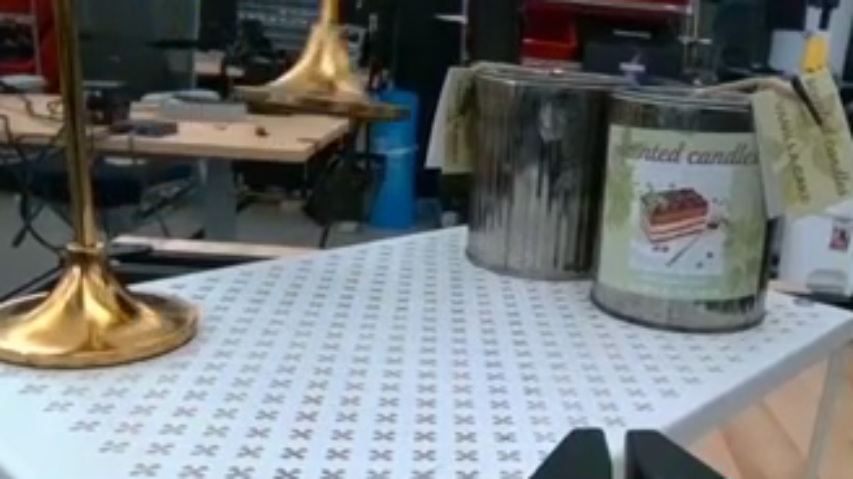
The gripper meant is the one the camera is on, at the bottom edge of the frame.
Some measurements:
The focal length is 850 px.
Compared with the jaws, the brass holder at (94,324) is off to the left.
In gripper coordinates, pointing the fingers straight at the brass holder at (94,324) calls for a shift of 15.4 cm to the left and 3.4 cm down.
